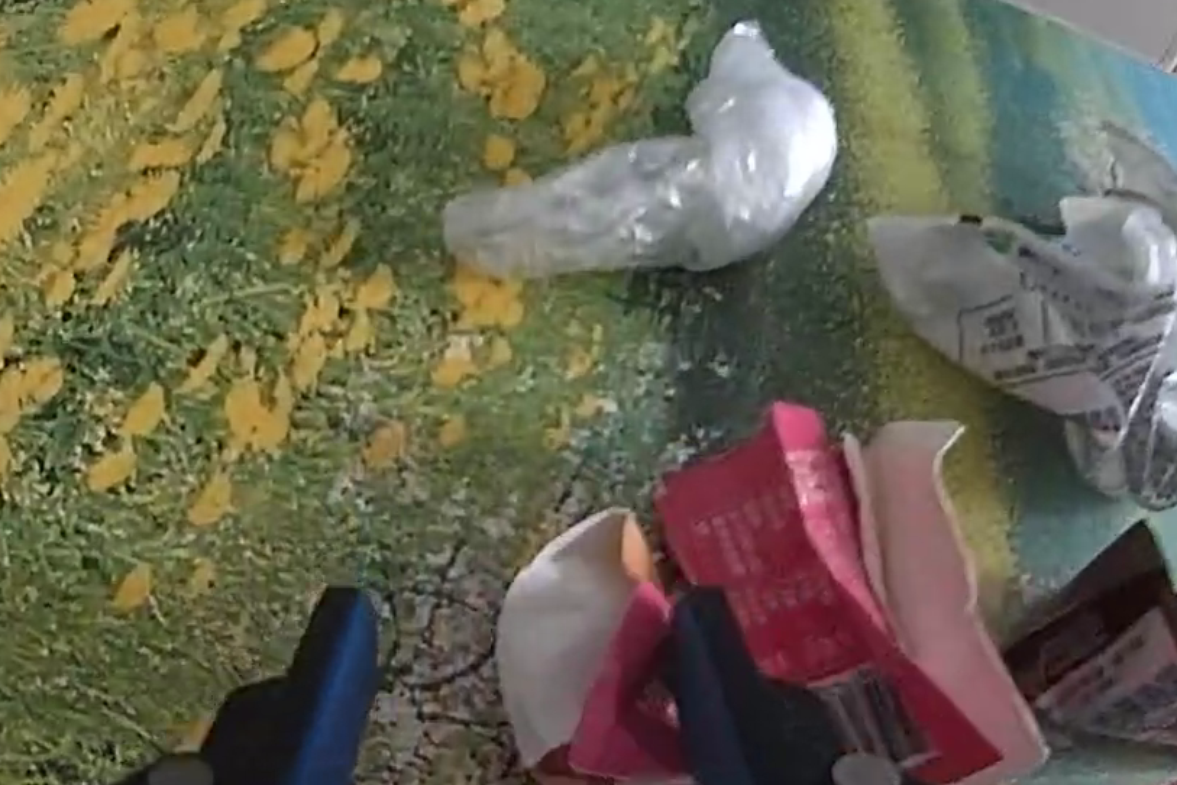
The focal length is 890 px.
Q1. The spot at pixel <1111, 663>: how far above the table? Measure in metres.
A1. It's 0.030 meters up.

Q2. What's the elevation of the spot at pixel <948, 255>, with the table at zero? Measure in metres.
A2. Its height is 0.027 meters.

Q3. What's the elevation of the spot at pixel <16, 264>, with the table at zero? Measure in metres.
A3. It's 0.000 meters up.

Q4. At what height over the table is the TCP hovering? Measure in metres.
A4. The drop is 0.021 meters.

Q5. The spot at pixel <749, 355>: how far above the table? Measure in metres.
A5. Its height is 0.000 meters.

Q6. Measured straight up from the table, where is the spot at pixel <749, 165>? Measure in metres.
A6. Its height is 0.029 meters.

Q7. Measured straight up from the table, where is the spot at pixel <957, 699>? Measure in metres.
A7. Its height is 0.027 meters.

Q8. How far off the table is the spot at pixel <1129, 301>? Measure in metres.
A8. It's 0.042 meters up.

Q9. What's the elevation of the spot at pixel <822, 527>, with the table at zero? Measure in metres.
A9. It's 0.030 meters up.

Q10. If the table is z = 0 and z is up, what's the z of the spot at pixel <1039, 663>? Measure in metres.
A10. Its height is 0.021 meters.

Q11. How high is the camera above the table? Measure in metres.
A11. The camera is at 0.150 meters.

